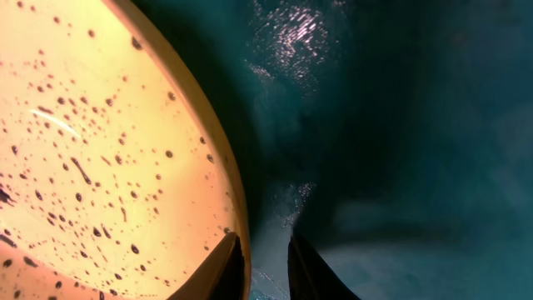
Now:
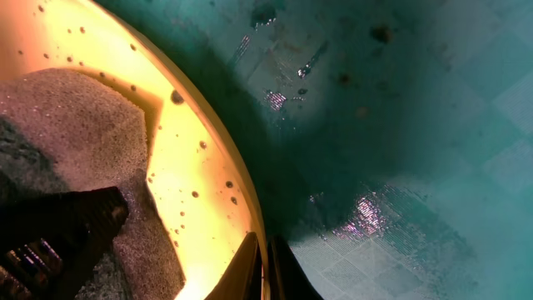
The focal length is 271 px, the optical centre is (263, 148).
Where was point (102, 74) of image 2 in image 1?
out of view
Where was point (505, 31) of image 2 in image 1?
out of view
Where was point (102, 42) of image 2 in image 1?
out of view
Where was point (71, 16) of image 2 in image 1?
out of view
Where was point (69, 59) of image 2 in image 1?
out of view
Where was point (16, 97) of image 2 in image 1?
out of view
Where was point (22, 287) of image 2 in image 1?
out of view
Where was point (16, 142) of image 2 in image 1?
out of view
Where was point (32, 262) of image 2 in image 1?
out of view
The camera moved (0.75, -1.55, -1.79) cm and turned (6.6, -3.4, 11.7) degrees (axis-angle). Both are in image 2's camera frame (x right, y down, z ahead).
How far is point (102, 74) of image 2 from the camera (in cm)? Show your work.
In image 1: out of view, so can't triangulate
Depth by eye ≈ 8.7 cm
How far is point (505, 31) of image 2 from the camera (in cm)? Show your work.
In image 1: out of view, so can't triangulate
Depth by eye ≈ 6.0 cm
